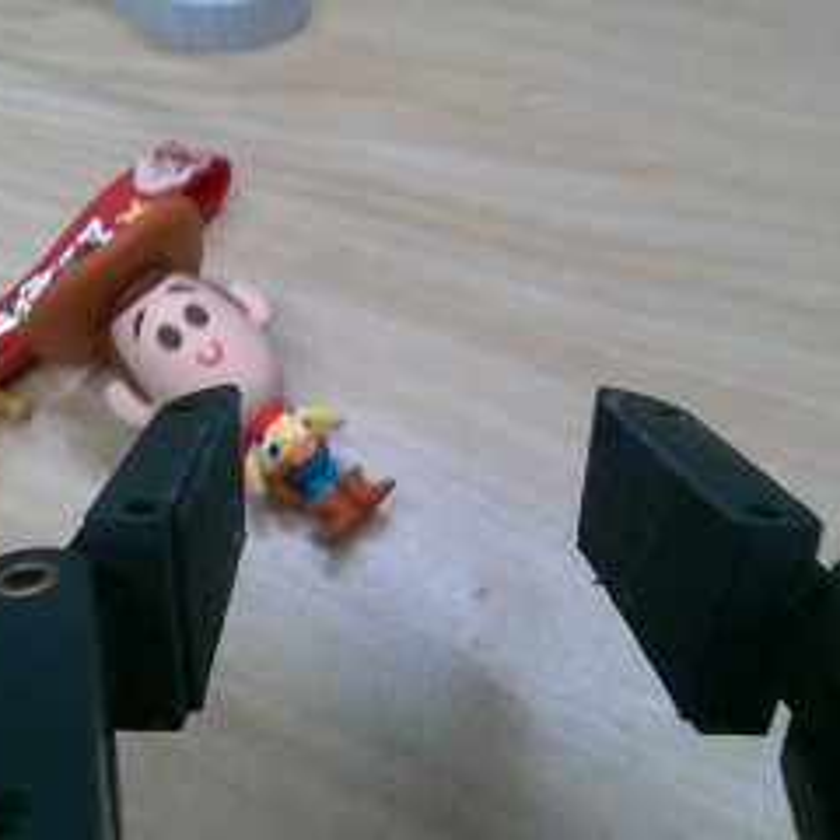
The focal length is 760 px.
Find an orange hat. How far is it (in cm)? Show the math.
Location: (155, 250)
Endpoints: (45, 360), (190, 203)
Apparent span = sqrt((190 - 45)^2 + (360 - 203)^2) = 214 px
Real span: about 4.0 cm
Depth = focal length * real span / apparent span = 760 * 4.0 / 214 = 14.2 cm
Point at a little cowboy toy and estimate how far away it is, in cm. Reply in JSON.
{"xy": [127, 316], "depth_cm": 13.6}
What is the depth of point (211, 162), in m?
0.177
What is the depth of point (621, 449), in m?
0.090
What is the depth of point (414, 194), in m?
0.196
